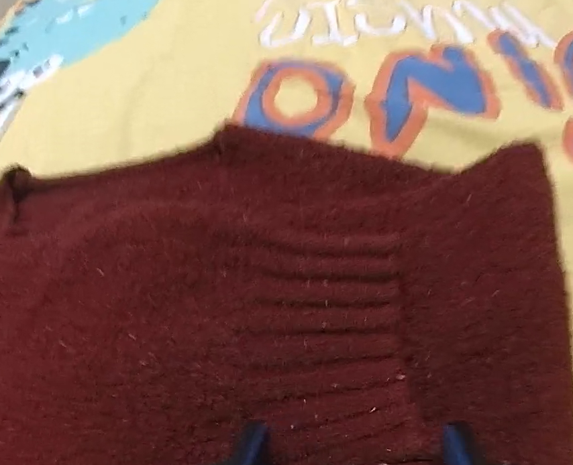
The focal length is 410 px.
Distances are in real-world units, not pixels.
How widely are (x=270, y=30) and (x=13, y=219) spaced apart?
25.1cm

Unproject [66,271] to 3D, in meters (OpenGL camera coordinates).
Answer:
(-0.113, -0.014, -0.190)

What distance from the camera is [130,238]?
189 millimetres

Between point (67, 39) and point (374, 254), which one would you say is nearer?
point (374, 254)

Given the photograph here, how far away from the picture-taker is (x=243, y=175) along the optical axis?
218 millimetres

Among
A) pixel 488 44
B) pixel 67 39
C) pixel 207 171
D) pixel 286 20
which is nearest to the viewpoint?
pixel 207 171

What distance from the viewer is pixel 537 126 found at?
0.704 feet

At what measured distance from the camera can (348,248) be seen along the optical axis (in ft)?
0.549

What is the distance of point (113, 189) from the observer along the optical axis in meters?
0.231

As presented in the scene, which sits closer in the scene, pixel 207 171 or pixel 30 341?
pixel 30 341

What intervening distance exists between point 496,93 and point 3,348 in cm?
33.2

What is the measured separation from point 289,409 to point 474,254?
0.092 meters

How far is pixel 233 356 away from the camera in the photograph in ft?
0.495

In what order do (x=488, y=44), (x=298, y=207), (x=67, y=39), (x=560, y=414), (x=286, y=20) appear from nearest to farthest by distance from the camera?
1. (x=560, y=414)
2. (x=298, y=207)
3. (x=488, y=44)
4. (x=286, y=20)
5. (x=67, y=39)

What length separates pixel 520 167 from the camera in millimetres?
158

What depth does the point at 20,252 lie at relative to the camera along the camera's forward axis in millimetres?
213

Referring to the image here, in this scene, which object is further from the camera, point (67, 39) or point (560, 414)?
point (67, 39)

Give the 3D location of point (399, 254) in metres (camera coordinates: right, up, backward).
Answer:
(0.045, -0.009, -0.162)

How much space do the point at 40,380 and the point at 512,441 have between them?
0.671 feet

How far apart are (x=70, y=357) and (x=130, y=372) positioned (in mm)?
37

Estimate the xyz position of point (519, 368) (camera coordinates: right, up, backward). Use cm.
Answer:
(8.2, -4.6, -12.4)

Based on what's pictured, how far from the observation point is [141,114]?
0.951ft

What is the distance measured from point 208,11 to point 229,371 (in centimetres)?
39.4
